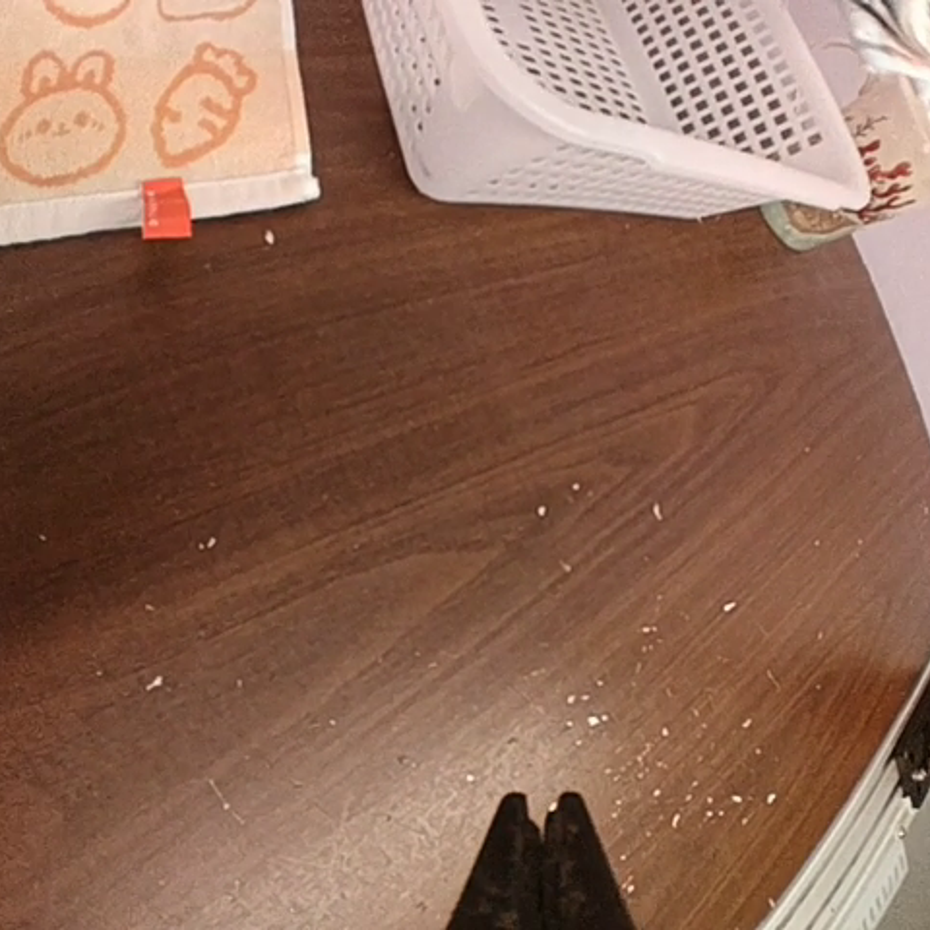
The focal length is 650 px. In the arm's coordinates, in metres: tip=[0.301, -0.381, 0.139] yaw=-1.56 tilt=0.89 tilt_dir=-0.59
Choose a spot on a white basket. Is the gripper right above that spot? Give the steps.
White basket: pixel (665, 107)
Going straight down, the gripper lands at: (314, 731)
Error right in the picture ~ 0.168 m
Error up in the picture ~ 0.351 m
Picture right, in the arm's axes = (cos(yaw), sin(yaw)) = (cos(-1.56), sin(-1.56)) = (0.011, -1.000)
Picture up, in the arm's axes = (-sin(yaw), cos(yaw)) = (1.000, 0.011)
Move = error right * picture right + error up * picture up = 0.168 * (0.011, -1.000) + 0.351 * (1.000, 0.011) = (0.353, -0.164) m
New position = tip + move = (0.301, -0.381) + (0.353, -0.164) = (0.654, -0.545) m
Distance to move = sqrt(0.353**2 + (-0.164)**2) = 0.389 m
Lined up (within 0.02 m)? 0.389 >= 0.02, so no
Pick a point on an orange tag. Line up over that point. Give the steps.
Orange tag: pixel (165, 208)
Going straight down, the gripper lands at: (314, 731)
Error right in the picture ~ -0.075 m
Error up in the picture ~ 0.154 m
Picture right, in the arm's axes = (cos(yaw), sin(yaw)) = (cos(-1.56), sin(-1.56)) = (0.011, -1.000)
Picture up, in the arm's axes = (-sin(yaw), cos(yaw)) = (1.000, 0.011)
Move = error right * picture right + error up * picture up = -0.075 * (0.011, -1.000) + 0.154 * (1.000, 0.011) = (0.153, 0.077) m
New position = tip + move = (0.301, -0.381) + (0.153, 0.077) = (0.454, -0.304) m
Distance to move = sqrt(0.153**2 + 0.077**2) = 0.171 m
Already lined up (within 0.02 m)? 0.171 >= 0.02, so no
